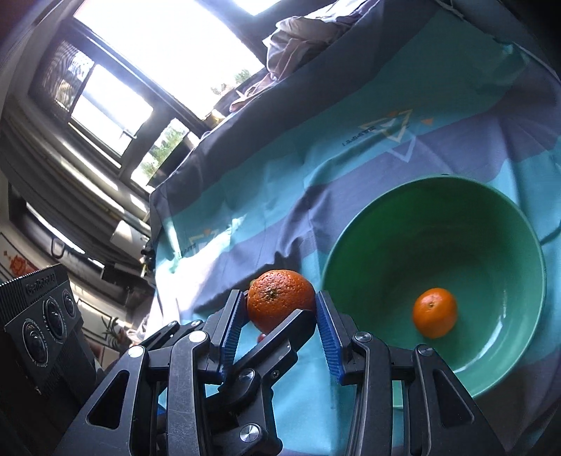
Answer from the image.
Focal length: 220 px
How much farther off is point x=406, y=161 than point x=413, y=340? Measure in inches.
It's 5.2 inches deeper.
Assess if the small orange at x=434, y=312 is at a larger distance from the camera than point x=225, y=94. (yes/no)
No.
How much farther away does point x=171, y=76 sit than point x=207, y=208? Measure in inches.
Point x=171, y=76 is 9.9 inches farther back.
